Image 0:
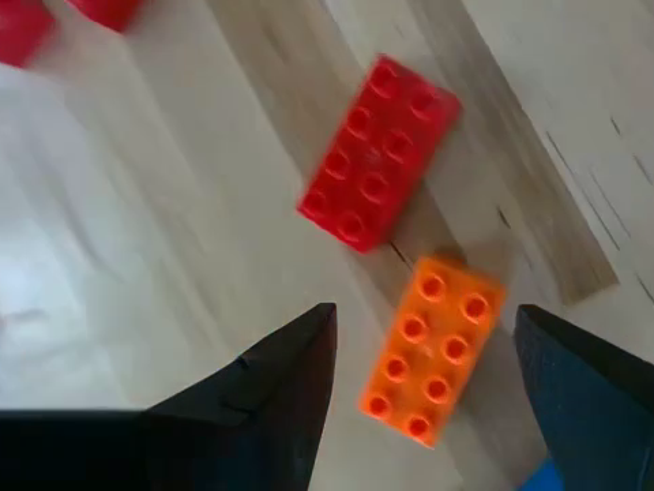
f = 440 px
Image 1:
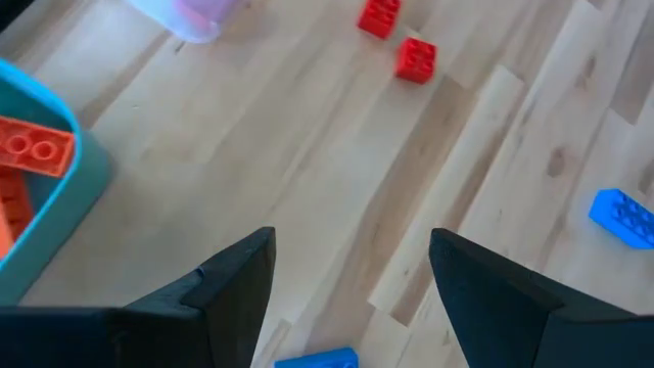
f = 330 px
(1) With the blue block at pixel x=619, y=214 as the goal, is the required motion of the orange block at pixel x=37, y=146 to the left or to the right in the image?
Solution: right
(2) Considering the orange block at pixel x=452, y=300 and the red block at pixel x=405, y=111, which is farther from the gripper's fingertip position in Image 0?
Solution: the red block
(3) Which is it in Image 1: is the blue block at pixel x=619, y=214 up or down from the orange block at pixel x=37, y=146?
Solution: down
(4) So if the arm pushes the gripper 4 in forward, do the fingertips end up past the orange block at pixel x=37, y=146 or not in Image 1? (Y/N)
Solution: N
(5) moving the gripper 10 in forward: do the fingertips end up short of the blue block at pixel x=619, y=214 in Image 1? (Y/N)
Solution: N
